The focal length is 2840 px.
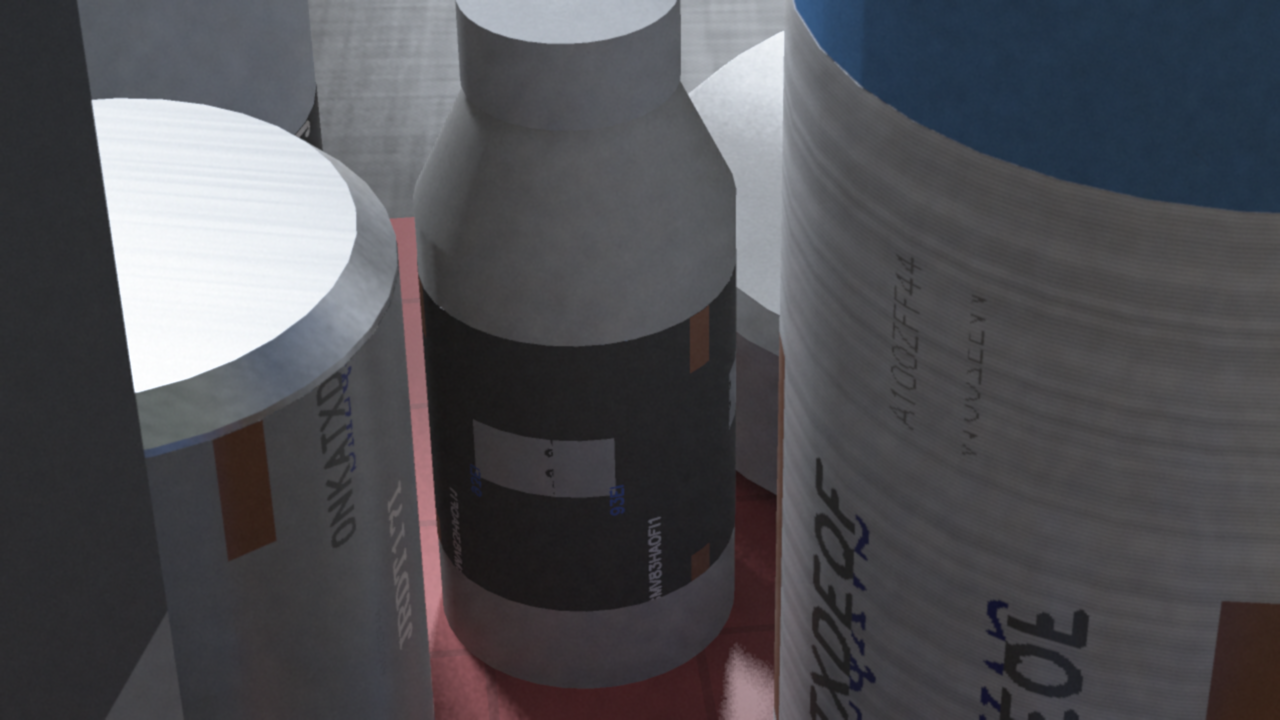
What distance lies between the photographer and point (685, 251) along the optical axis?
38.1 centimetres

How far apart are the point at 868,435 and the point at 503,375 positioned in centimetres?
12.2

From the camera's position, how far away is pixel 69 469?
0.225m

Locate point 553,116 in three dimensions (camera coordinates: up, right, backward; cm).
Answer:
(3.2, -1.1, -37.1)

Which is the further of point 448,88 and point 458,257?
point 448,88

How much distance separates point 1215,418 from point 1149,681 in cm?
3.2

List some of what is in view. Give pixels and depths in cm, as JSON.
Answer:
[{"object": "bottle", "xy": [579, 345], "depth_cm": 38.3}]

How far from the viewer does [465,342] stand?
0.389 metres

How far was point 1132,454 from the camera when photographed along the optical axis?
25.3 centimetres

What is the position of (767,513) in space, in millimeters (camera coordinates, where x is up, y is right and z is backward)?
(-24, 20, -452)

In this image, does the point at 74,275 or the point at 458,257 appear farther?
the point at 458,257

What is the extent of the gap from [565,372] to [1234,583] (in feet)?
0.470

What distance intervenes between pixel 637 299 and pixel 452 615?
0.236 feet

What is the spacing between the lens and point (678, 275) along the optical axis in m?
0.382

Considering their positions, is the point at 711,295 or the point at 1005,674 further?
the point at 711,295

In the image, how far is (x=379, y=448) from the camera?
0.297m

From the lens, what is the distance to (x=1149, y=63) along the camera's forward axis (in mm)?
231

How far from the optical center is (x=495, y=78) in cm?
37.1
